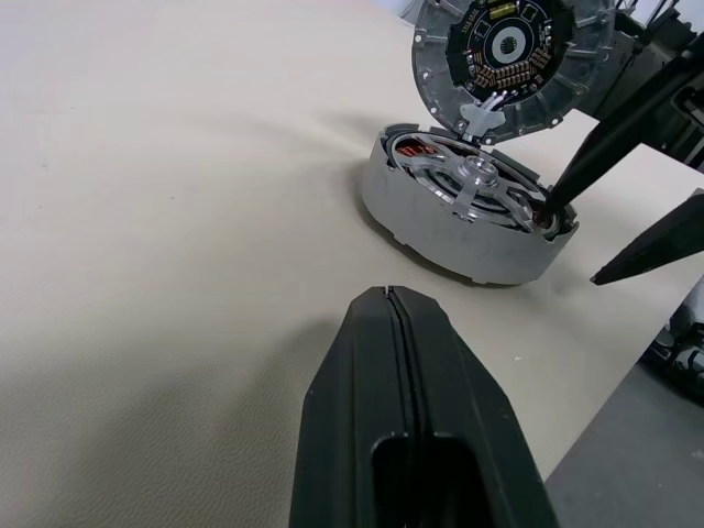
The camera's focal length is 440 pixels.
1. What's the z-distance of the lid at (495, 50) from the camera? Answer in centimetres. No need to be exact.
19
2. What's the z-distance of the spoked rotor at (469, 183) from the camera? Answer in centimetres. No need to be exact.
18
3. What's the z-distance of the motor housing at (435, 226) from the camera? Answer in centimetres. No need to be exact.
17
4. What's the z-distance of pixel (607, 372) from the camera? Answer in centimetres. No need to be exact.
16
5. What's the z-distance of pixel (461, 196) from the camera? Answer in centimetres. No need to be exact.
17
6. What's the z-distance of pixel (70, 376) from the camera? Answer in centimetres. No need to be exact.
10
